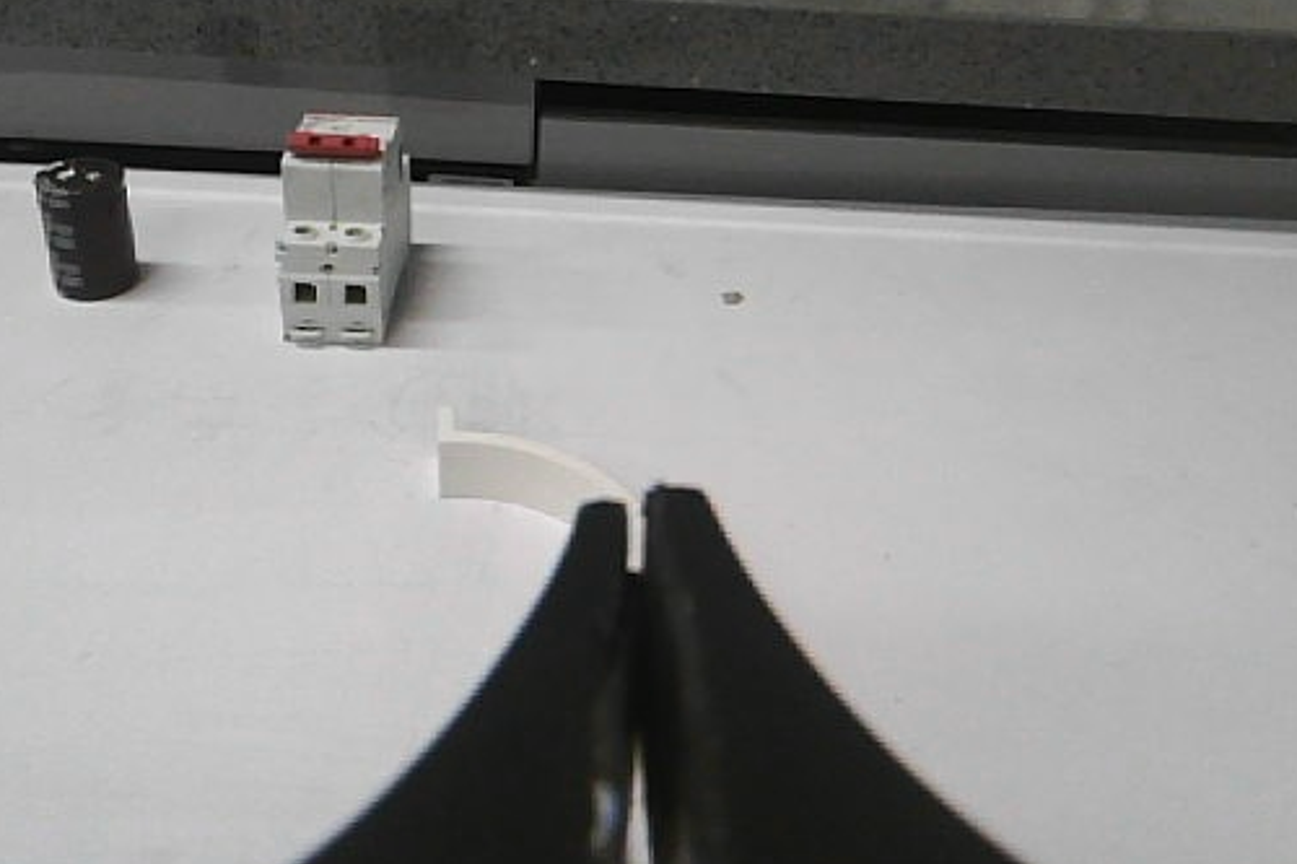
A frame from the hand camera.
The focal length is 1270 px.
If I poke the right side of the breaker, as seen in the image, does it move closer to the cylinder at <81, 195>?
yes
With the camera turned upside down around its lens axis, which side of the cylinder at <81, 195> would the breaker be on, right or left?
left
